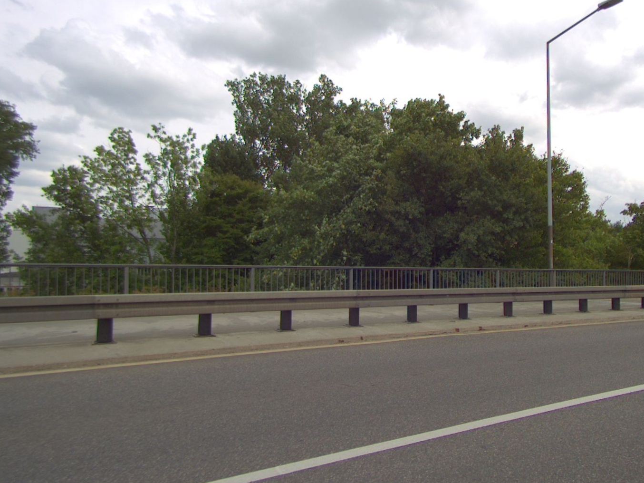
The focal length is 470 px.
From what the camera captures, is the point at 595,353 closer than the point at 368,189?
Yes

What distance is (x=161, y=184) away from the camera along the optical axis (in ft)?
116

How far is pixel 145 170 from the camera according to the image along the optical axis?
117ft

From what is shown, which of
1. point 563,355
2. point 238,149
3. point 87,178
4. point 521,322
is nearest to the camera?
point 563,355

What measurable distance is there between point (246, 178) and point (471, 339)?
3577 centimetres

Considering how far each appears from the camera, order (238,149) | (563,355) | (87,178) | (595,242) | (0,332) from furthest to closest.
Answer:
(238,149)
(87,178)
(595,242)
(0,332)
(563,355)

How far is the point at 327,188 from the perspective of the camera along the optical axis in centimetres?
1837

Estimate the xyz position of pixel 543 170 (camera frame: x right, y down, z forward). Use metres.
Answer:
(8.71, -2.68, 17.61)

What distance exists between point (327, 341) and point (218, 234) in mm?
31217

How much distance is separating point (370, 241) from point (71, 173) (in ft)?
90.4

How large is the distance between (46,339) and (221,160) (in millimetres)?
37304

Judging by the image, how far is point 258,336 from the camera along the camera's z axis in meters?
7.37

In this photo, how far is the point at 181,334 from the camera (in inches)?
285

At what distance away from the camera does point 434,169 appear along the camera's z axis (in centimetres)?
1792

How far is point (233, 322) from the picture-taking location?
866 cm

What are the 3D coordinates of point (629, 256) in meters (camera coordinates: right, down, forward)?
(18.06, 0.85, 25.67)

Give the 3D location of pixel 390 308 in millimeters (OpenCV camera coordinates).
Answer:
(1611, 1506, 10781)

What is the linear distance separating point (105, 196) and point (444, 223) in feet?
83.1

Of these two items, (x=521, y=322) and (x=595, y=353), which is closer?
(x=595, y=353)

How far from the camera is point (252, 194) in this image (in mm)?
42127

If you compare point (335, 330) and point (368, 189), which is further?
point (368, 189)

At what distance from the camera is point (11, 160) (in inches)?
3213

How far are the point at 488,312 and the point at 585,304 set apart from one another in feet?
13.5
